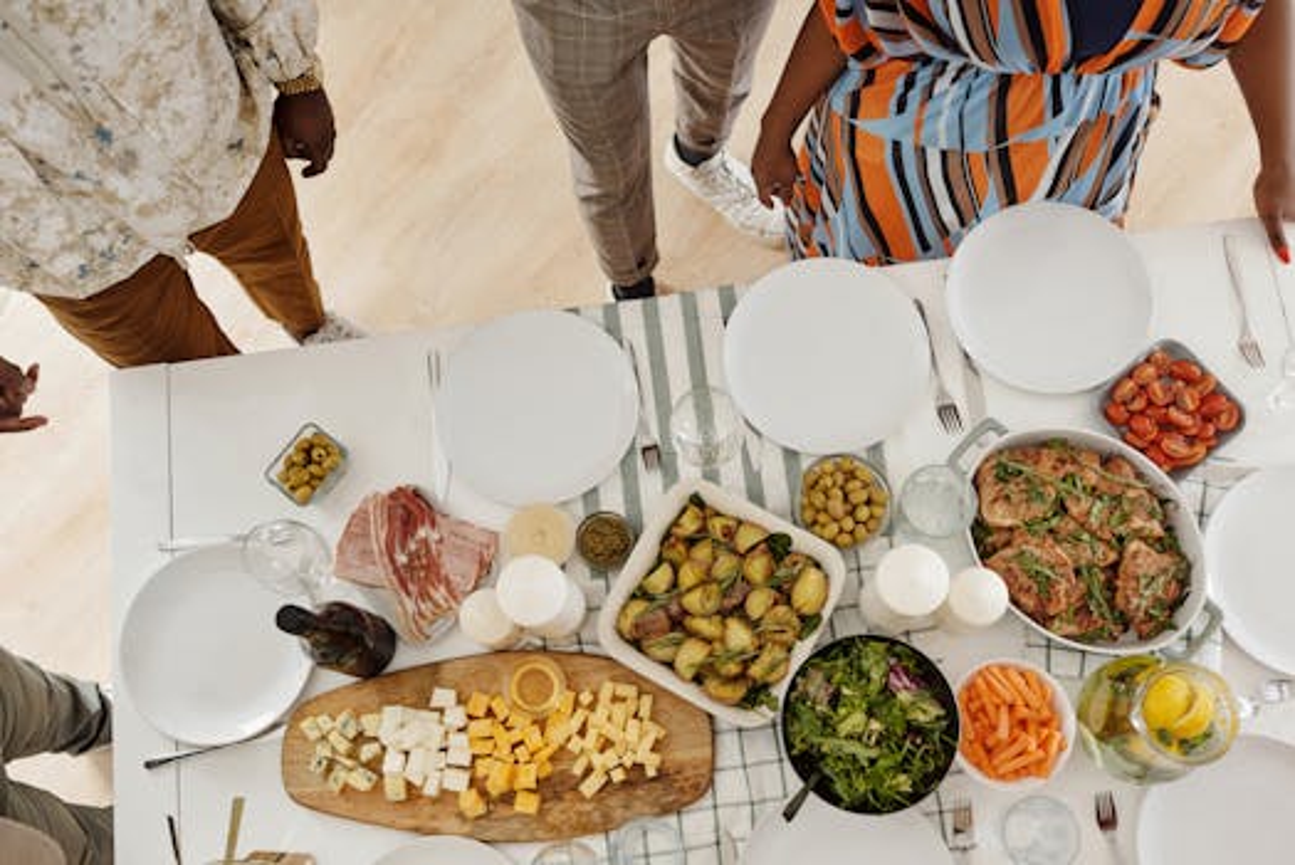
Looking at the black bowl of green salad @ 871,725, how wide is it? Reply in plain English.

I'd put it at 0.21 metres.

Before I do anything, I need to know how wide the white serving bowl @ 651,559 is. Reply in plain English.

My estimate is 0.26 metres.

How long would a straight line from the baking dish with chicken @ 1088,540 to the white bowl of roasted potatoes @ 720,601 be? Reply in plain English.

~0.46 metres

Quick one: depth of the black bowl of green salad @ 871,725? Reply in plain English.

Roughly 1.85 metres from the viewpoint.

